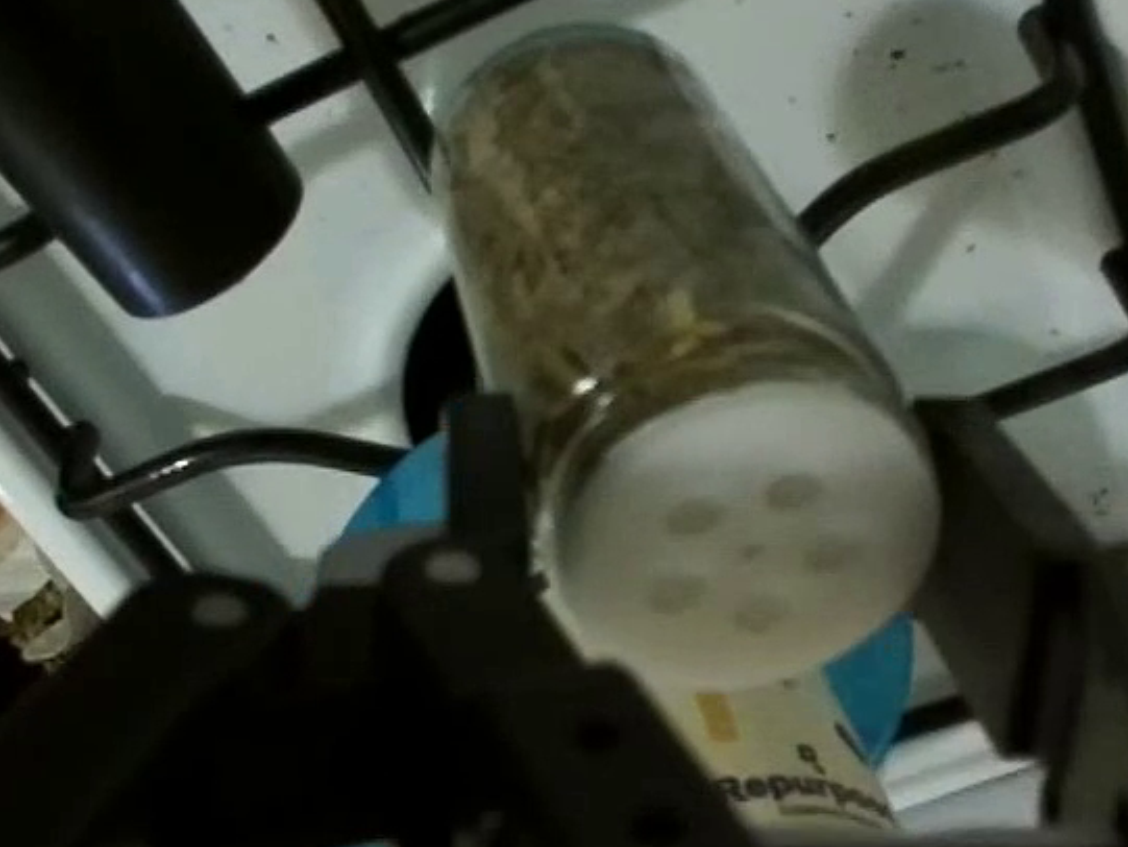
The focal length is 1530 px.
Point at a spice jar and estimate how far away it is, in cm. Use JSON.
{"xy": [726, 455], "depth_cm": 15.0}
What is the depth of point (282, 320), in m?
0.348
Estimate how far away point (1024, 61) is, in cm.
30.8
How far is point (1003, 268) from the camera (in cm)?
33.5
